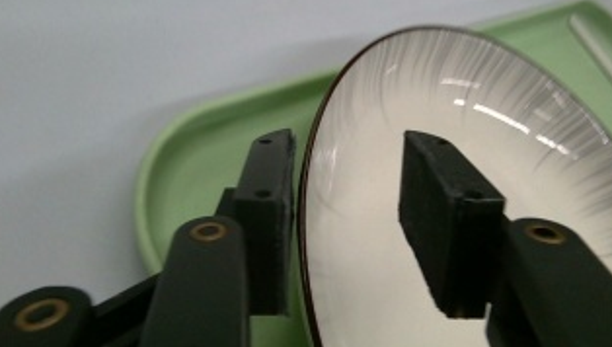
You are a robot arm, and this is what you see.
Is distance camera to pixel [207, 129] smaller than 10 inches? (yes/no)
yes
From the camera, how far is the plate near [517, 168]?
approx. 7.4 inches
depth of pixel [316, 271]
approx. 4.6 inches
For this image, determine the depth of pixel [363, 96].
approx. 5.7 inches
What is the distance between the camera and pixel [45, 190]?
approx. 4.2 inches
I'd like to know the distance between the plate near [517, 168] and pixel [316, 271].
approx. 4.7 inches
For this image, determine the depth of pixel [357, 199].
approx. 5.4 inches
